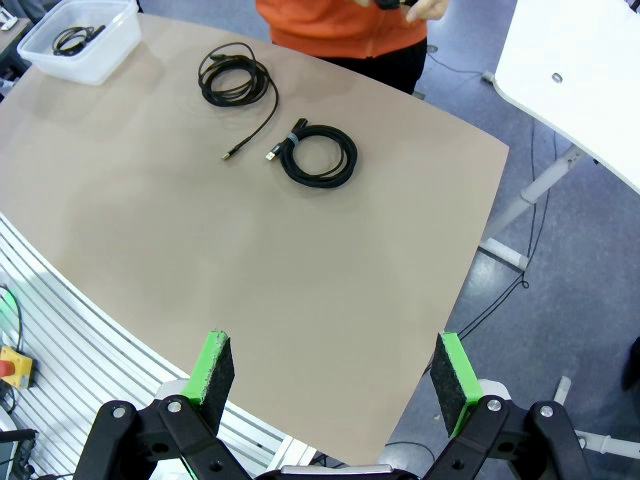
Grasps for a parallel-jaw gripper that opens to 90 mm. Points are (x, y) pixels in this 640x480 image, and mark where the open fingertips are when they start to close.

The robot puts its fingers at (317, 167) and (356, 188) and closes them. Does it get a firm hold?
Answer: Yes

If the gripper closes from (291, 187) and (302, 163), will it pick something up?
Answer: Yes

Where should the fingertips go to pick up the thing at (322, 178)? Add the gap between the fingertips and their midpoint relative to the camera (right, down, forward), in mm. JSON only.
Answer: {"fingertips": [[328, 163], [357, 178]], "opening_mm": 54, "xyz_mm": [34, -123, 568]}

